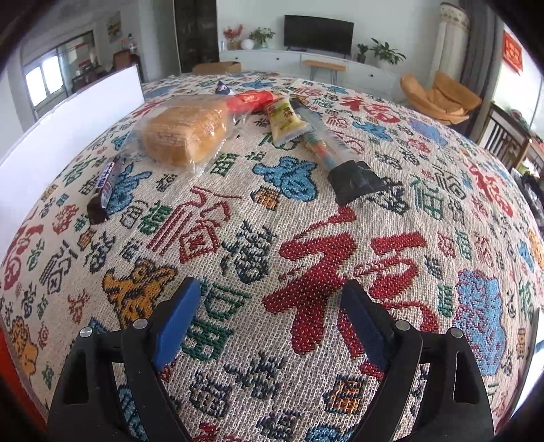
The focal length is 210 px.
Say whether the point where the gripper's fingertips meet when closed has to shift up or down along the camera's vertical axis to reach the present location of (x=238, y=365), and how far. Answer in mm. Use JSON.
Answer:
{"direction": "down", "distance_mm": 35}

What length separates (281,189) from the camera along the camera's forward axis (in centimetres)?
16.9

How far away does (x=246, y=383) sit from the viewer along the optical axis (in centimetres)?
8.3

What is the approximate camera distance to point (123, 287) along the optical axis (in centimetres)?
11.0

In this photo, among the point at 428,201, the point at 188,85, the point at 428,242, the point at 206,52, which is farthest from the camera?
the point at 206,52

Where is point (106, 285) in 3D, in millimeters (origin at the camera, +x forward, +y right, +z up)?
(110, -113, -42)

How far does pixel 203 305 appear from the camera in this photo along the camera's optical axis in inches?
4.29

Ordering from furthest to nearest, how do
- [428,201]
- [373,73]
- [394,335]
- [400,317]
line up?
1. [373,73]
2. [428,201]
3. [400,317]
4. [394,335]

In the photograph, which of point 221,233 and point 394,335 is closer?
point 394,335

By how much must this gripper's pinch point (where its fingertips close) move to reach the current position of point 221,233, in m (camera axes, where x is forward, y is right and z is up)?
(0.010, -0.033, 0.031)

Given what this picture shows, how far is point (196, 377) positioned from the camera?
0.272 ft

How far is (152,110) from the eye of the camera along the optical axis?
169 millimetres

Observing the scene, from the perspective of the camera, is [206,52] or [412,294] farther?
[206,52]

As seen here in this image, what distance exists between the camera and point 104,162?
20.9 cm

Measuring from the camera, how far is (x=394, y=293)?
0.112 meters

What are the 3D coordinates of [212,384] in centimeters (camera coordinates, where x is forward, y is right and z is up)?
(8.2, -2.9, -8.1)

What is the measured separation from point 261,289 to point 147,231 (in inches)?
3.80

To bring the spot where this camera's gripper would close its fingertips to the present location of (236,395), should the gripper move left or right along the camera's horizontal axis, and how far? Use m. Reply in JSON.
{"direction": "left", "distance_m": 0.017}

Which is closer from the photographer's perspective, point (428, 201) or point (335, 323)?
point (335, 323)

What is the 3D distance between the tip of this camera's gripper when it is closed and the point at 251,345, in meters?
0.043

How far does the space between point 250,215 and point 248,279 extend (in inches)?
1.93

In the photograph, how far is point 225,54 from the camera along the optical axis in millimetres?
2168

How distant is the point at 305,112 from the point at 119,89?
35.9cm

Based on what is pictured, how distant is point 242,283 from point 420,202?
0.177 m

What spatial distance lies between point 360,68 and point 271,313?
2.732 metres

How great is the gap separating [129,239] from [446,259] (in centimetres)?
25.4

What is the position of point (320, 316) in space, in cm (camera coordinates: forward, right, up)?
(10.6, 2.9, -5.0)
